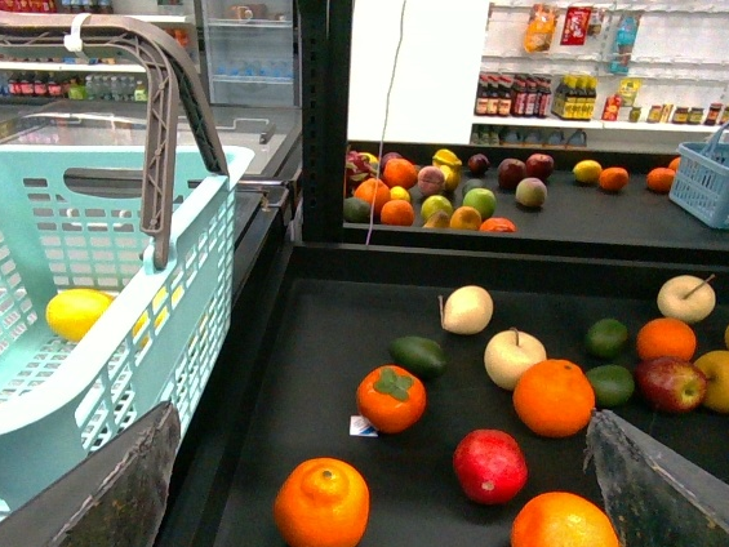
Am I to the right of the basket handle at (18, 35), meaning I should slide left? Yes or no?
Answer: Yes.
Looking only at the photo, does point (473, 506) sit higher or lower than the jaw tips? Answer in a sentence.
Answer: Point (473, 506) is lower in the photo.
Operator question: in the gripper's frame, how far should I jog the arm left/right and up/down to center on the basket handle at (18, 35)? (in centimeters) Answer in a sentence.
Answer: In the gripper frame, pointing the fingers straight at the basket handle at (18, 35) calls for a shift of 18.3 centimeters to the left and 6.2 centimeters up.
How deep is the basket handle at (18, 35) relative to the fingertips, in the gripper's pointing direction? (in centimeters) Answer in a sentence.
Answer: The remaining forward travel before the fingers are even with the basket handle at (18, 35) is 24.1 centimeters.
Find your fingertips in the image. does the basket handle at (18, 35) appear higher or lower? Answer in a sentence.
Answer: In the image, the basket handle at (18, 35) appears higher than the fingertips.
